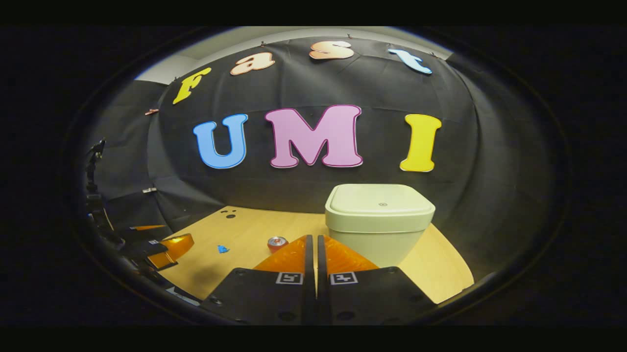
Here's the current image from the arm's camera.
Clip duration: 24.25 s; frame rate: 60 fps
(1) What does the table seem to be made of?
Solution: It seems to be made of light-coloured wood.
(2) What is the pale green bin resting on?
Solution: The table
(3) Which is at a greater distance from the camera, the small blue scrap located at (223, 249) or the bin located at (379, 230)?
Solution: the small blue scrap
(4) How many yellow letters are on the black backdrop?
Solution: Two
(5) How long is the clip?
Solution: 24.25 s
